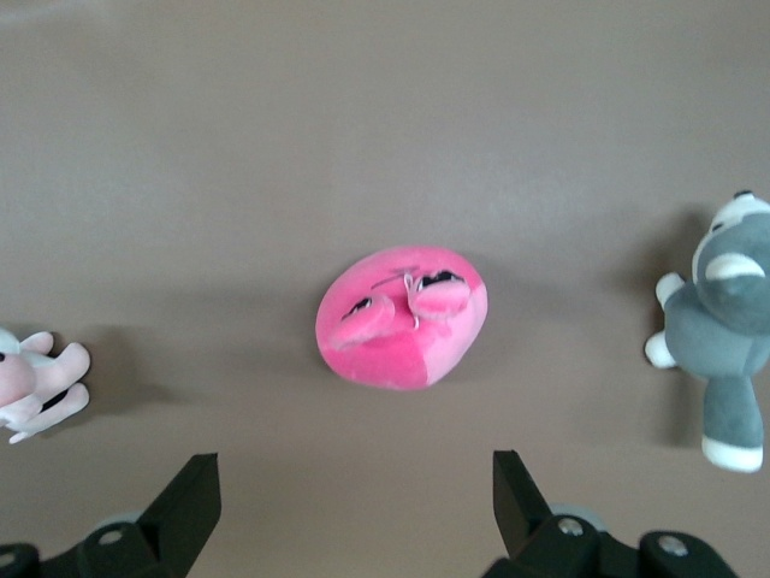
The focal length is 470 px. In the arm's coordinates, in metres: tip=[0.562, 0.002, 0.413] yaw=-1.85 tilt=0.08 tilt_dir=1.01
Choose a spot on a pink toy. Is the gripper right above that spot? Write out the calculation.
Pink toy: pixel (400, 319)
Spot straight below the gripper: (397, 329)
Offset right in the picture ≈ 0.004 m
Offset up in the picture ≈ 0.009 m
Picture right, in the arm's axes = (cos(yaw), sin(yaw)) = (cos(-1.85), sin(-1.85)) = (-0.276, -0.961)
Picture up, in the arm's axes = (-sin(yaw), cos(yaw)) = (0.961, -0.276)
Move = offset right * picture right + offset up * picture up = 0.004 * (-0.276, -0.961) + 0.009 * (0.961, -0.276) = (0.008, -0.006) m
New position = tip + move = (0.562, 0.002) + (0.008, -0.006) = (0.570, -0.004) m
Length of the move = sqrt(0.008^2 + (-0.006)^2) = 0.010 m
Lined up (within 0.02 m)? 0.010 < 0.02, so yes
